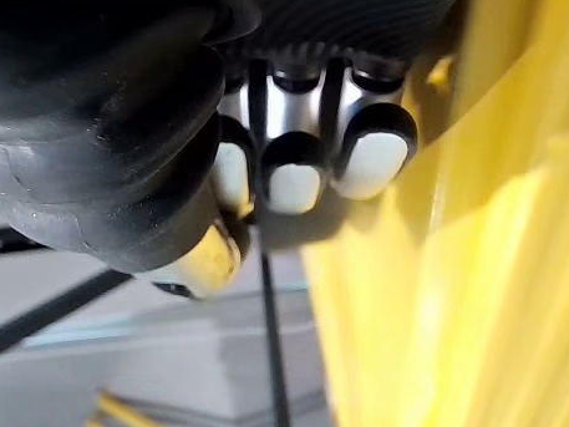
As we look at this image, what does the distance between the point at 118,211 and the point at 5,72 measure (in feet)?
0.109

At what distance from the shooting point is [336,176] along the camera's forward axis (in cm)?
11.1

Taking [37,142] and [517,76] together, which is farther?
[517,76]

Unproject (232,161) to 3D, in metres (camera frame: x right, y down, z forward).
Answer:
(-0.014, -0.014, 0.099)

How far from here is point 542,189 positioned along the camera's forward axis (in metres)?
0.111

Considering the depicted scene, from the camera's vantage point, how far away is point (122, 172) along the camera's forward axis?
0.062m

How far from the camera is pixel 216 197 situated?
0.101 meters

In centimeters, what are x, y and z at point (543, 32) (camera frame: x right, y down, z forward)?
(6.4, -4.5, 10.1)

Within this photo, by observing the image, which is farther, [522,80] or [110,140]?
[522,80]

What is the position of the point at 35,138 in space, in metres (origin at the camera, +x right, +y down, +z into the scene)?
(-0.037, -0.011, 0.052)

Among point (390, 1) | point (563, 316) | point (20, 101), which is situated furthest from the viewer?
point (563, 316)

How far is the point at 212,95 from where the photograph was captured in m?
0.068

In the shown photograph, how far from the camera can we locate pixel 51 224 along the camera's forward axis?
0.068m

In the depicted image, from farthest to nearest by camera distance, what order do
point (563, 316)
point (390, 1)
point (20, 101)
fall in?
point (563, 316), point (390, 1), point (20, 101)

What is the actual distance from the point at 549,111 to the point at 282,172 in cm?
6.8

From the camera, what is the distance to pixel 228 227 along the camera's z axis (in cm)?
11.3

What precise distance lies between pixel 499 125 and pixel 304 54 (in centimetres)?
6.1

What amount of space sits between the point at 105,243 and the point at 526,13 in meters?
0.118

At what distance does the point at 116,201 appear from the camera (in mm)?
68

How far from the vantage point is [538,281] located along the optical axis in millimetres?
146

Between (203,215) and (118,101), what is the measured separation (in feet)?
0.131

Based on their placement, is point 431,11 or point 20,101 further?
point 431,11
